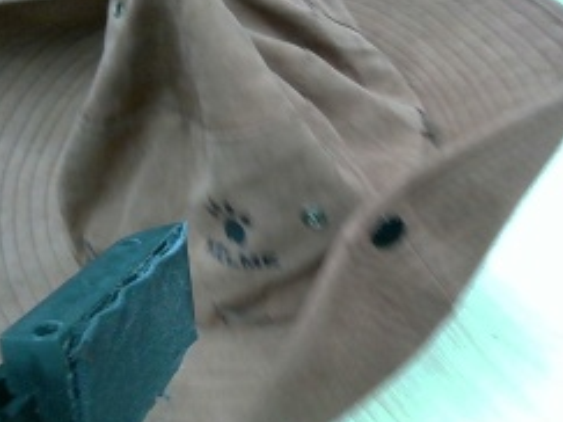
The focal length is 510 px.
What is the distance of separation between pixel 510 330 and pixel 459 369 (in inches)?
2.19

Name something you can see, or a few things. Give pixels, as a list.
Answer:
- hat (253, 144)

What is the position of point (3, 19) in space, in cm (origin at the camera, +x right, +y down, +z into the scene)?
(-14.9, -10.4, 30.1)

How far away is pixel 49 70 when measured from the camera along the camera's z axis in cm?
32.5

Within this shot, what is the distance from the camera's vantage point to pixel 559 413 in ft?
1.086

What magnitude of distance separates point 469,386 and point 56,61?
0.351m

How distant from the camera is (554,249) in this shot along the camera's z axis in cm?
42.2

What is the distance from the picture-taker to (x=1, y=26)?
11.95 inches

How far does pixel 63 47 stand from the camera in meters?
0.323

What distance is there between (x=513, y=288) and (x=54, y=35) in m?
0.378

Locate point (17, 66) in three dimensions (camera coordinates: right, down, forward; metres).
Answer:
(-0.151, -0.084, 0.319)

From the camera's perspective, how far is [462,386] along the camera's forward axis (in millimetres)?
359

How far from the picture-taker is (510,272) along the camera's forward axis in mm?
416

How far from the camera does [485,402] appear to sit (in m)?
0.348
